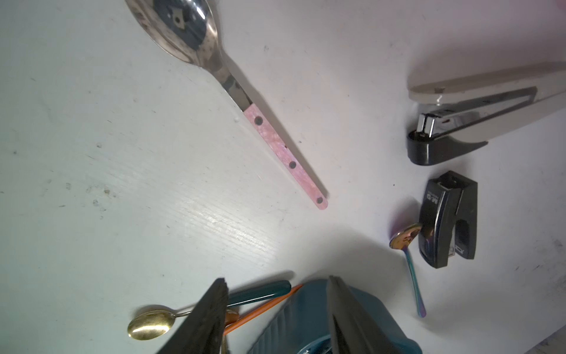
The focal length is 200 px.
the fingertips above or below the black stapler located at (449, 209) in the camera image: below
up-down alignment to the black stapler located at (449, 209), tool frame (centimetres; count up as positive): -2.9
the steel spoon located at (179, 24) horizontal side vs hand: left
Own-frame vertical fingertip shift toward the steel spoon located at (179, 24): up
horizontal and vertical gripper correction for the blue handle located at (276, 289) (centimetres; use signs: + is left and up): +0.5, -12.2
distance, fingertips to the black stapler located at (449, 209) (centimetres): 19.6
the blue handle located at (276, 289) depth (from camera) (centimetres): 22.4
